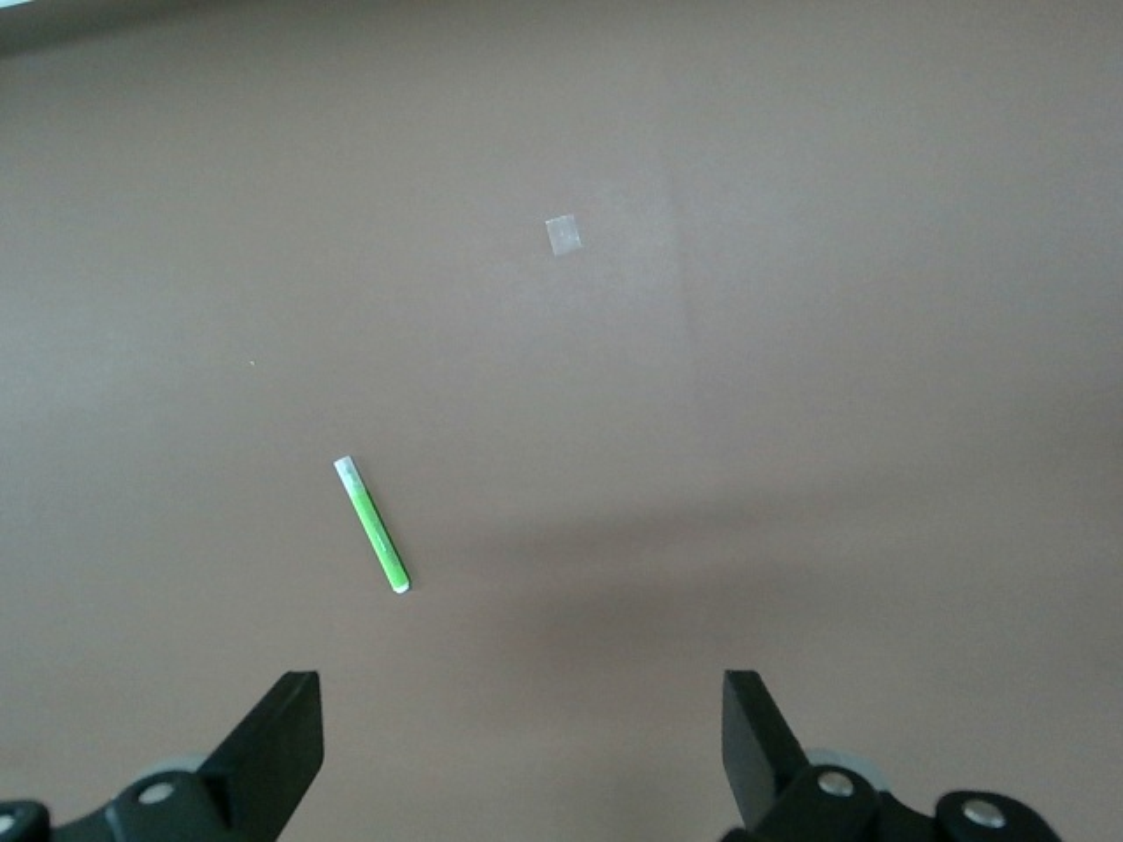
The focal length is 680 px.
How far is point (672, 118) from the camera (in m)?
0.547
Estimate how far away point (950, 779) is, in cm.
58.2
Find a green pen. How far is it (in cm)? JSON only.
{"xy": [344, 465], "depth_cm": 61.0}
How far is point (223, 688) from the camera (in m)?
0.654
